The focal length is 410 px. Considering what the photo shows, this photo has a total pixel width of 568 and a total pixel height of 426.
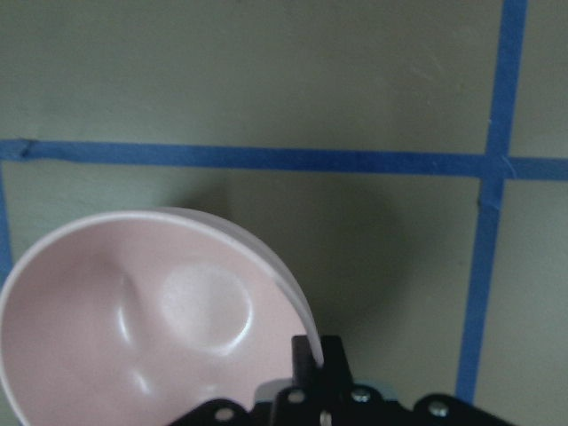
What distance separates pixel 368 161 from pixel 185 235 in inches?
3.38

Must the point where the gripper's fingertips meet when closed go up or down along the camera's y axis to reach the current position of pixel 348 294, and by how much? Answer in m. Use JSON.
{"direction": "up", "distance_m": 0.020}

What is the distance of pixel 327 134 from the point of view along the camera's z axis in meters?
0.18

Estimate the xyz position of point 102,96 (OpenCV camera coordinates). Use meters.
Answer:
(-0.081, -0.053, 0.183)

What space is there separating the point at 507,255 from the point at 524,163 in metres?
0.04

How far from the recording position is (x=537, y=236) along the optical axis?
0.18 meters

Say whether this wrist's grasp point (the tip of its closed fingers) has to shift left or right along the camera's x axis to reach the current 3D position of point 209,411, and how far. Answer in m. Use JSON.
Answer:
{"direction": "left", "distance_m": 0.032}

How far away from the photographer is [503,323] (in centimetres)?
19.3

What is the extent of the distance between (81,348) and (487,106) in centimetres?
20.0

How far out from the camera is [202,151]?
185 mm

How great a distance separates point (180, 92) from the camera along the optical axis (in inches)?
7.11

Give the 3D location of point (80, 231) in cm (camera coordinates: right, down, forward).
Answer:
(-7.5, 0.6, 15.0)

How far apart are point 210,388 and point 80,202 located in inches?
4.22

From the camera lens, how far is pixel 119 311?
18.8 centimetres

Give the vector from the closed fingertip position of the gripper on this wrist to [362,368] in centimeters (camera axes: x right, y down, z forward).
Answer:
(2.6, 1.9, 4.3)

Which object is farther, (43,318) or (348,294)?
(348,294)

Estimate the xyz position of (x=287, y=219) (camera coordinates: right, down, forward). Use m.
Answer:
(0.001, 0.002, 0.190)

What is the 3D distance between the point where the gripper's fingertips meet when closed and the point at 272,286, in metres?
0.04

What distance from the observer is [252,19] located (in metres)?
0.17

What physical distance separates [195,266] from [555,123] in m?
0.17

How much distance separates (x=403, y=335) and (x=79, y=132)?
0.586 ft

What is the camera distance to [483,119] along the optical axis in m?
0.17

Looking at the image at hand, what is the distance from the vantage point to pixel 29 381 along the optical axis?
156mm

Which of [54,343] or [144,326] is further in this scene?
[144,326]

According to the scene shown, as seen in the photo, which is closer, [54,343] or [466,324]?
[54,343]
